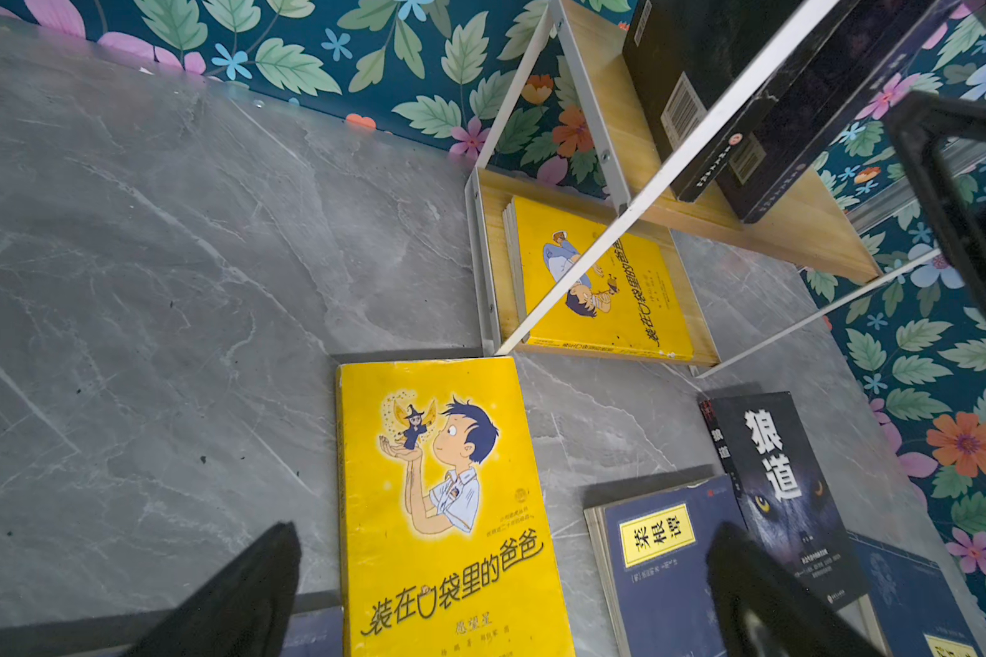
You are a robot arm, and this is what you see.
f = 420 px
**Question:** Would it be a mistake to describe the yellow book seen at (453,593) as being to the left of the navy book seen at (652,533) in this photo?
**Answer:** No.

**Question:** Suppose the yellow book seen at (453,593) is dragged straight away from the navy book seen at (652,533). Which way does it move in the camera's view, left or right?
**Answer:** Left.

